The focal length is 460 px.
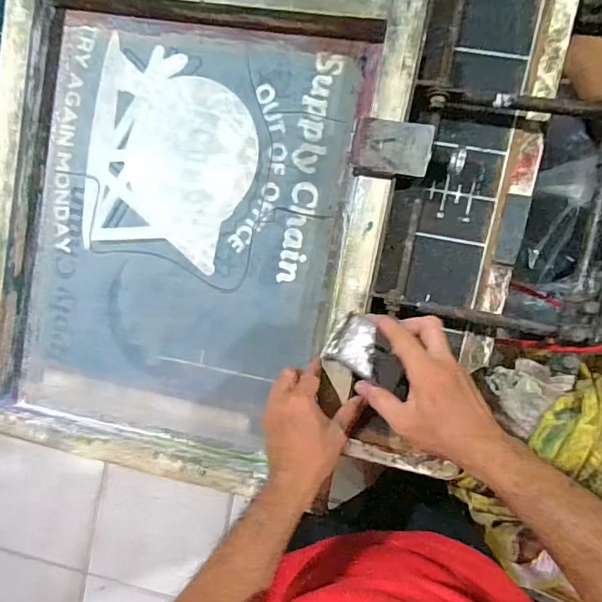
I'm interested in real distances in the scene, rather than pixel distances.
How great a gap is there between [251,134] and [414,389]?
347mm

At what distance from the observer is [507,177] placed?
545 millimetres

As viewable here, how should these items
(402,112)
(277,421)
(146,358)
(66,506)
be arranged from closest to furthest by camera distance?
(277,421)
(402,112)
(146,358)
(66,506)

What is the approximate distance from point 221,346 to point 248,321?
0.152 feet

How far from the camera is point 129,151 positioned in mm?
578

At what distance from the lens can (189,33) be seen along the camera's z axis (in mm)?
576

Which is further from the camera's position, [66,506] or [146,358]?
[66,506]

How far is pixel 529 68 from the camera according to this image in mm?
546

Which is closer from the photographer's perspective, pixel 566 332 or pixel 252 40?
pixel 566 332

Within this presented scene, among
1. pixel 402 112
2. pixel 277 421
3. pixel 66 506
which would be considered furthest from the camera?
pixel 66 506

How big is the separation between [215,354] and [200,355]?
19mm

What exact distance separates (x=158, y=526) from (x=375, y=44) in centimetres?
140.4

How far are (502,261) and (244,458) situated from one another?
1.235 ft

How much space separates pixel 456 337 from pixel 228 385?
0.901 ft

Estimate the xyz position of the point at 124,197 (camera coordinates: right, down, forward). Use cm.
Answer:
(-21.9, -12.5, 57.6)

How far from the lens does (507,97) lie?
51.1 centimetres

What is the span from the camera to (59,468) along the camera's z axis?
144.8cm

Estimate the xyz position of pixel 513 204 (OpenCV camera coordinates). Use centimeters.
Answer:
(23.3, -10.4, 54.8)

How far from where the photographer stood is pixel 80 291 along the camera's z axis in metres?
0.577

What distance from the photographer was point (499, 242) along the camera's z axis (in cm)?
54.7

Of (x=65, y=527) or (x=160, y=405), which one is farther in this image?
(x=65, y=527)

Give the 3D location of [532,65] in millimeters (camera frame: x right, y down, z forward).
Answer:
(246, -249, 547)

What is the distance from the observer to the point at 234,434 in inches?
22.02
